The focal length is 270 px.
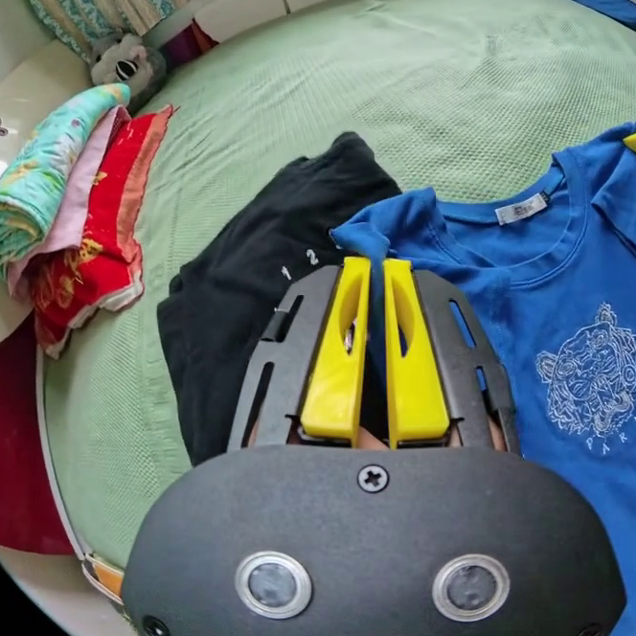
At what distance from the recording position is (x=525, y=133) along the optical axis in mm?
227

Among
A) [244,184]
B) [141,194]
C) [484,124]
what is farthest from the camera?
[141,194]

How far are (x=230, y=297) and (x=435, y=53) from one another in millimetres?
582

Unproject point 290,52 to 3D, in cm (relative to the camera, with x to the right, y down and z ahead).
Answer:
(-12.1, -69.3, 50.2)

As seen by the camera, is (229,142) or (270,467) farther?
(229,142)

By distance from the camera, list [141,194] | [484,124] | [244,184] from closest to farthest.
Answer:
[484,124] → [244,184] → [141,194]

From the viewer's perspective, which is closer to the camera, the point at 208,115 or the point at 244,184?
the point at 244,184

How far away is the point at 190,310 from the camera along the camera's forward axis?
28.0 centimetres

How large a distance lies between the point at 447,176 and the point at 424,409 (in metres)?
0.291

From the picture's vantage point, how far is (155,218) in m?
0.467

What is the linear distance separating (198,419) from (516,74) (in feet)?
2.186

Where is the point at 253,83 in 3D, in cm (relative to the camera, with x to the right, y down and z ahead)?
(-19.3, -55.0, 49.7)

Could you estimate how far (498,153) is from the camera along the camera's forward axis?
0.781 ft

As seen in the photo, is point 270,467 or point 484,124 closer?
point 270,467

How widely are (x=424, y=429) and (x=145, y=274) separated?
0.504 metres

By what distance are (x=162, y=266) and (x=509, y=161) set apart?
0.532m

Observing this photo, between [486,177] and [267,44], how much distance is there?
872 millimetres

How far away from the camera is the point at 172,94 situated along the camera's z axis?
0.700 metres

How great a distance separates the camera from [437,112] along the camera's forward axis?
28.1 cm

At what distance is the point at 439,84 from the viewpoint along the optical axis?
0.297 metres

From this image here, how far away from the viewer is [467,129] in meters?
0.259

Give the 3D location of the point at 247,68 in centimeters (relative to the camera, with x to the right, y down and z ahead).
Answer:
(-24.6, -67.7, 54.9)

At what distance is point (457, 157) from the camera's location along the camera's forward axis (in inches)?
10.25
